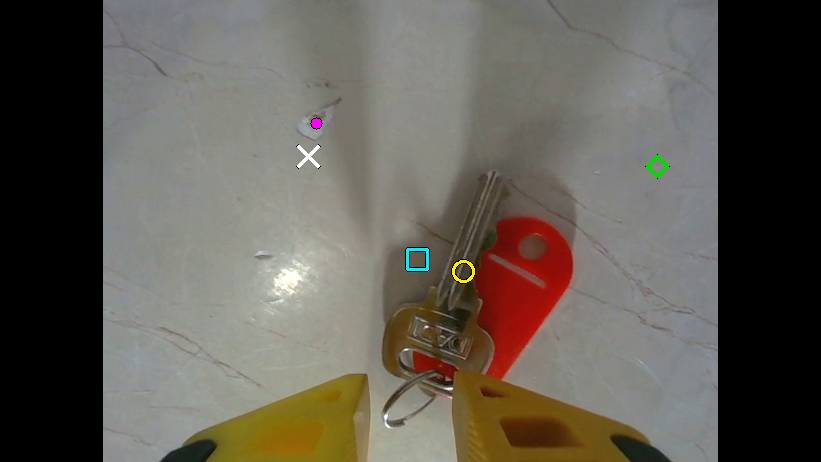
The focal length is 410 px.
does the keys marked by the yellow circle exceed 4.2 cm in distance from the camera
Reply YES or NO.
YES
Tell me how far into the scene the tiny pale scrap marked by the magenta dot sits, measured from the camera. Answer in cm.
about 9.2 cm
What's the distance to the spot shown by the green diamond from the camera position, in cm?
about 8.4 cm
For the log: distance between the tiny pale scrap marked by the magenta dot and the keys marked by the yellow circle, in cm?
about 4.6 cm
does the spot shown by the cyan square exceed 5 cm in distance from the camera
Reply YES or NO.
YES
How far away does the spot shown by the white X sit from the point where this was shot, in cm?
about 9.4 cm
